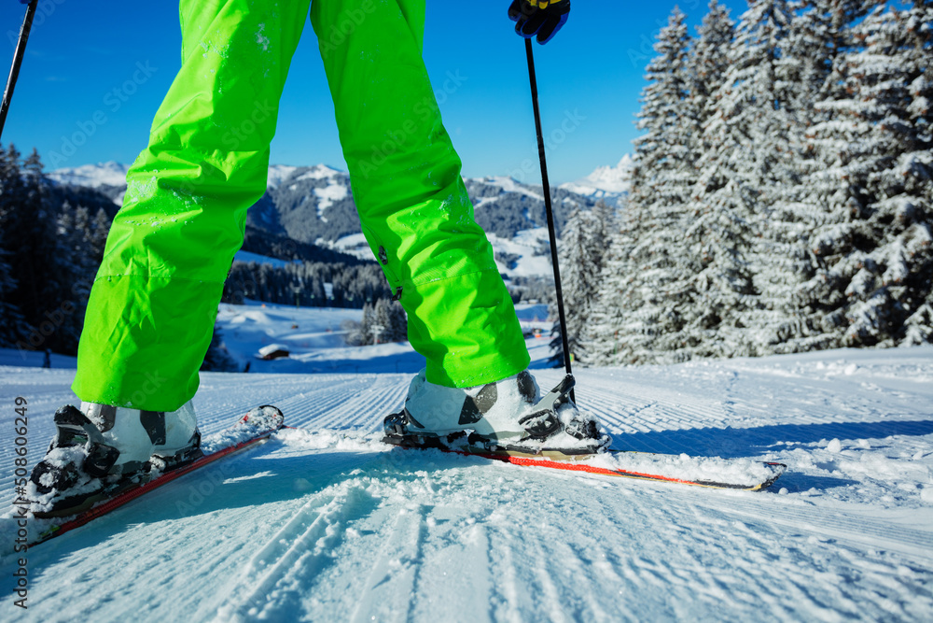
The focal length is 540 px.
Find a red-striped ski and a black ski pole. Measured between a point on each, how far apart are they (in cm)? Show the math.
Red-striped ski: pixel (227, 447), depth ≈ 88.1 cm
Black ski pole: pixel (548, 207), depth ≈ 105.5 cm
Difference across the image ≈ 69.2 cm
Depth difference = 105.5 - 88.1 = 17.4 cm
Straight-line distance = √(difference across the image² + depth difference²) = √(69.2² + 17.4²) = 71.4 cm
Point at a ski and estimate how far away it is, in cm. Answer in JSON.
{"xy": [623, 463], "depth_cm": 70.9}
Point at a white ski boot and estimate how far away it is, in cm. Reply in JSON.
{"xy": [495, 419], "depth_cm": 77.9}
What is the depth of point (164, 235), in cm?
65.1
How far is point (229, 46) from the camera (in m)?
0.681
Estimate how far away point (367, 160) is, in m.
0.774
